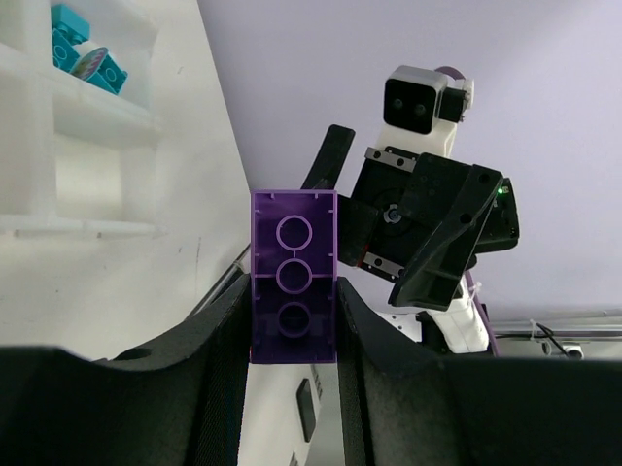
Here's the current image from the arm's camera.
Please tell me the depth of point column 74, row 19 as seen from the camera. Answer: 371 mm.
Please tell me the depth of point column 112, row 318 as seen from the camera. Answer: 428 mm.
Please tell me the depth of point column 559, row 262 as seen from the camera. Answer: 746 mm.
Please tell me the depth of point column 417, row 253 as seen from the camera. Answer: 218 mm.
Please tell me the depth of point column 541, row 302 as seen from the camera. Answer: 799 mm.
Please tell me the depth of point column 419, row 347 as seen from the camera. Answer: 82 mm.
